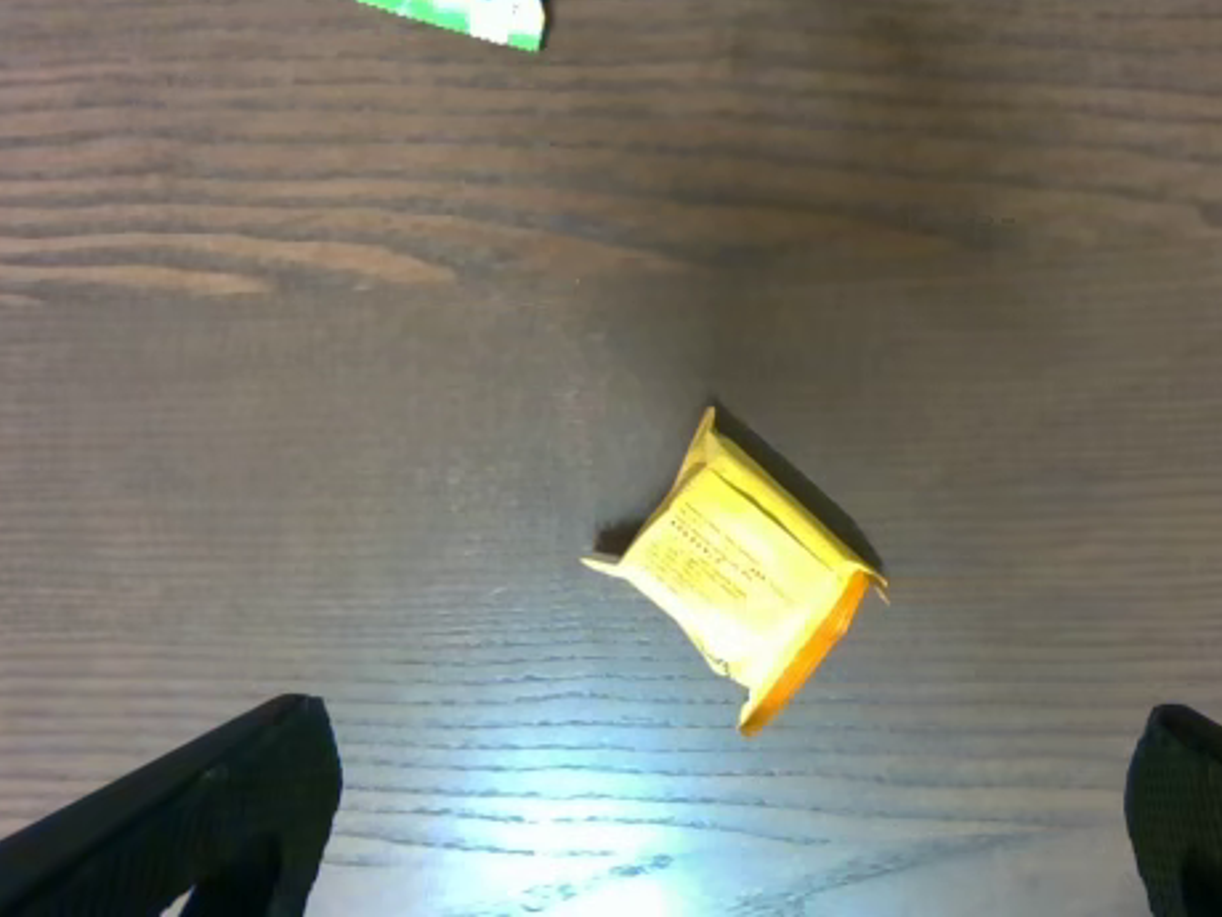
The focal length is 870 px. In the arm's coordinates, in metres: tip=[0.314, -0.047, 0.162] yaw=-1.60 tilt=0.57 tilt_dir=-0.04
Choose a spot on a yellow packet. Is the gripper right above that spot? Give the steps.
Yellow packet: pixel (739, 570)
Going straight down, the gripper lands at: (716, 620)
Error right in the image ~ 0.007 m
Error up in the image ~ 0.014 m
Image right, in the arm's axes = (cos(yaw), sin(yaw)) = (cos(-1.60), sin(-1.60)) = (-0.029, -1.000)
Image up, in the arm's axes = (-sin(yaw), cos(yaw)) = (1.000, -0.029)
Move = error right * image right + error up * image up = 0.007 * (-0.029, -1.000) + 0.014 * (1.000, -0.029) = (0.014, -0.007) m
New position = tip + move = (0.314, -0.047) + (0.014, -0.007) = (0.328, -0.054) m
Length of the move = sqrt(0.014**2 + (-0.007)**2) = 0.016 m
Lined up (within 0.02 m)? 0.016 < 0.02, so yes
